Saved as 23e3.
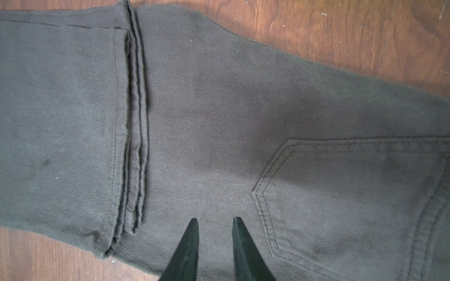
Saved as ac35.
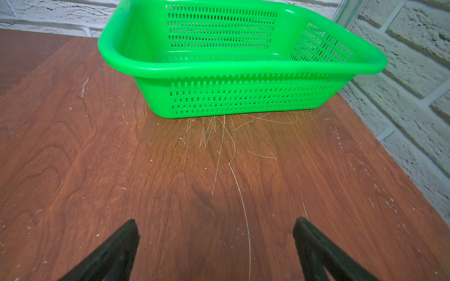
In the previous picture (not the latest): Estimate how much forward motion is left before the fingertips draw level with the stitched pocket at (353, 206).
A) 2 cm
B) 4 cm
B
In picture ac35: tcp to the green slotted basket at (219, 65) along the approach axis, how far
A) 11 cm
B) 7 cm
A
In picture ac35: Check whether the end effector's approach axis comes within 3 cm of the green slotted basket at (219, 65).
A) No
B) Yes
A
